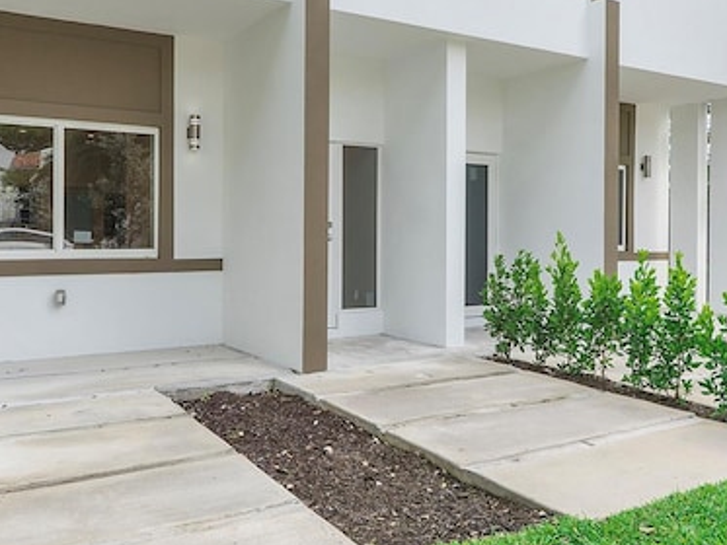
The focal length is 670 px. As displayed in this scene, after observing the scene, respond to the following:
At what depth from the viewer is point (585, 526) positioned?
10.2 ft

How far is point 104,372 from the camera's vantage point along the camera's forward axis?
19.0 ft

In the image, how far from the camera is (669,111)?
10.9m

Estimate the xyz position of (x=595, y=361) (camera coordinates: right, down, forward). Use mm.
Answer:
(2172, 823, 6488)

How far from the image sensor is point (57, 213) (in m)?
6.40

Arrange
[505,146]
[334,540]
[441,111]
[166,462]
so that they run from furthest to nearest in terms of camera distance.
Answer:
[505,146], [441,111], [166,462], [334,540]

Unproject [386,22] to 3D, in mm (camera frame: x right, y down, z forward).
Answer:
(220, -2428, 6374)

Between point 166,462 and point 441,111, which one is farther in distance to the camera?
point 441,111

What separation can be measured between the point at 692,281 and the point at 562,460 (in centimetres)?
220

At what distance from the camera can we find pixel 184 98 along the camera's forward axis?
6.92 metres

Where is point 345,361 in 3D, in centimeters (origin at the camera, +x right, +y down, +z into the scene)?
(-18, 85, 653)

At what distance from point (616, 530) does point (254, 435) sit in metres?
2.38

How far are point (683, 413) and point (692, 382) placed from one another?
83cm

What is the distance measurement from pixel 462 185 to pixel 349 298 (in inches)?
74.7

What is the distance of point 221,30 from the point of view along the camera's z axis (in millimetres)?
6657

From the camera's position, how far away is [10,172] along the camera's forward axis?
20.3ft

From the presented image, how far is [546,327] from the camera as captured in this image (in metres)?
6.51

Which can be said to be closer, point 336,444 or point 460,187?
point 336,444

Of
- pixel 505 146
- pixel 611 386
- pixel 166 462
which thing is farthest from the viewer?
pixel 505 146

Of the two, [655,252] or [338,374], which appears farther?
[655,252]

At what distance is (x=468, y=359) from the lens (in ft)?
22.2

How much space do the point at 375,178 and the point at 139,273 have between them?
2963mm

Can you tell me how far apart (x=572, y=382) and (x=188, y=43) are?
507 centimetres
